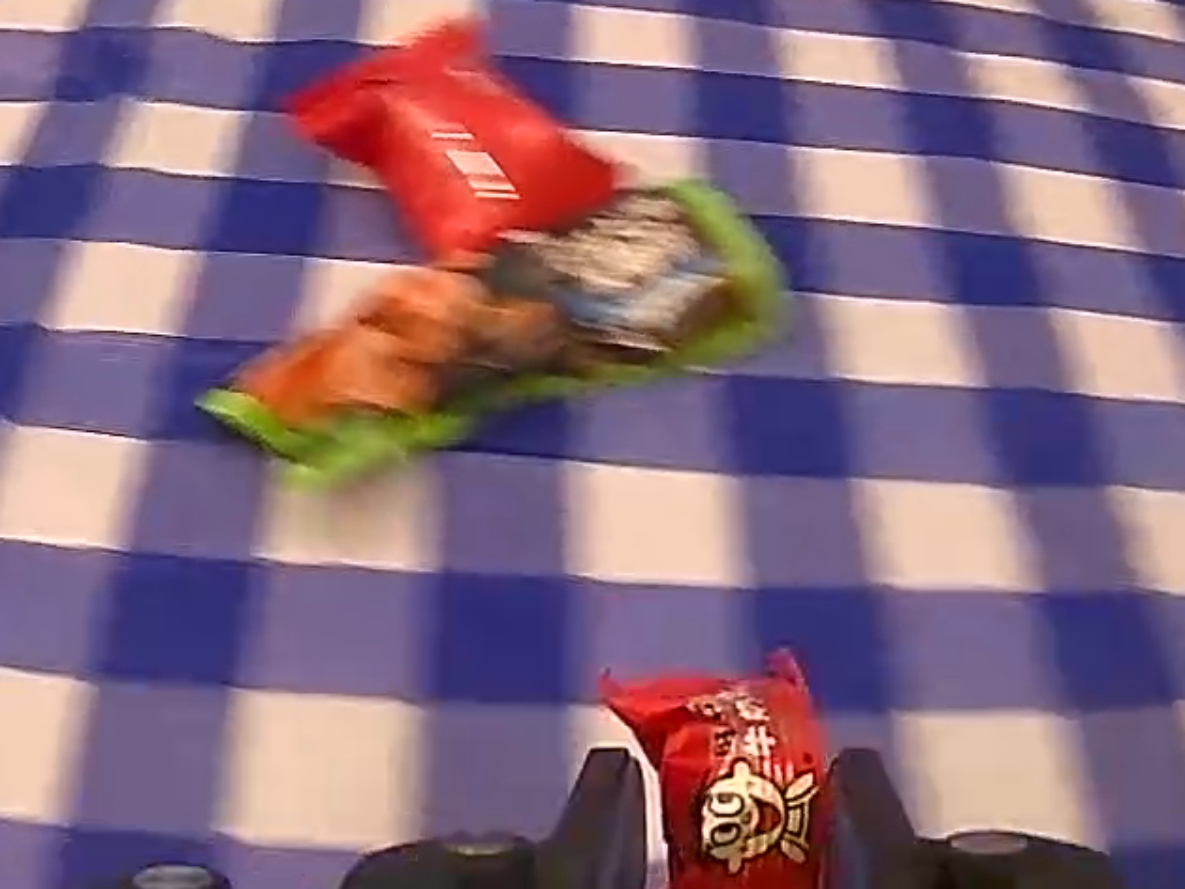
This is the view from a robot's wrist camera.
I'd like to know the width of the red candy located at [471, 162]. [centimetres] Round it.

About 4 centimeters.

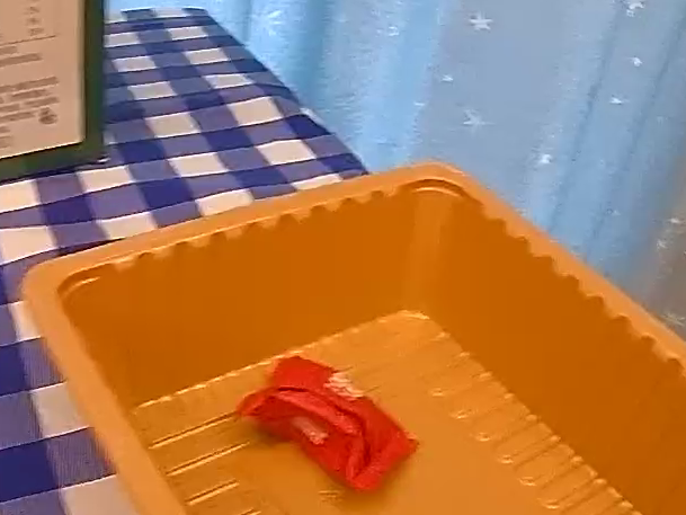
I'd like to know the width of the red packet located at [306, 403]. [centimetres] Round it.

About 3 centimeters.

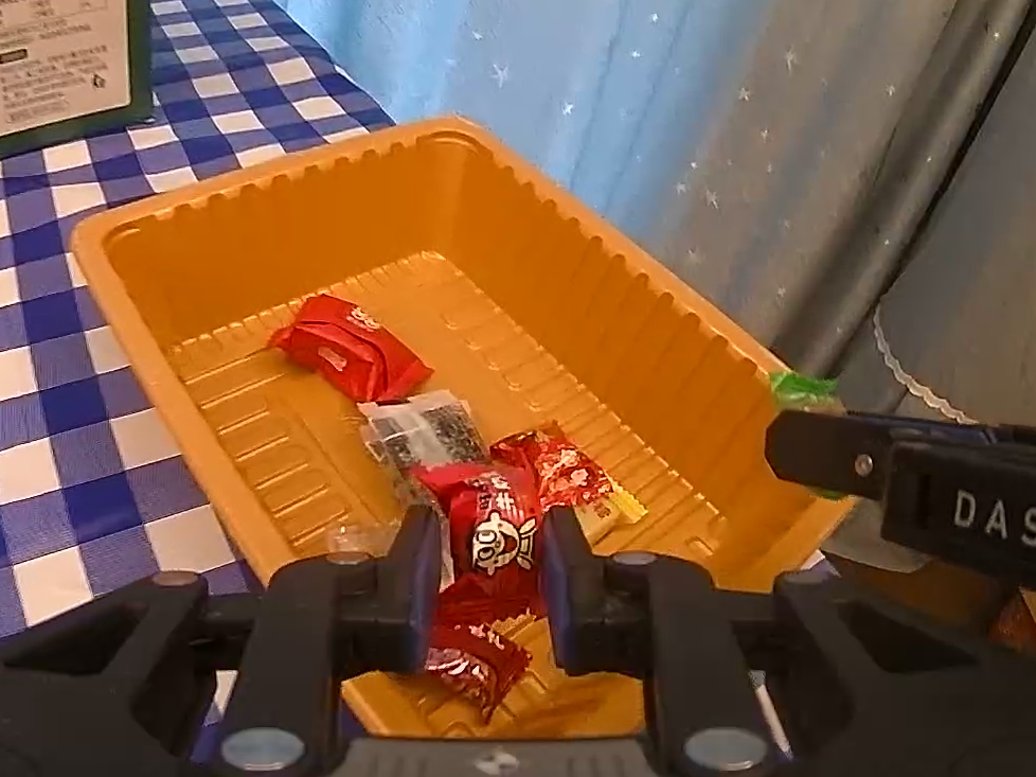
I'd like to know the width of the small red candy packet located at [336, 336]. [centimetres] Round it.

About 3 centimeters.

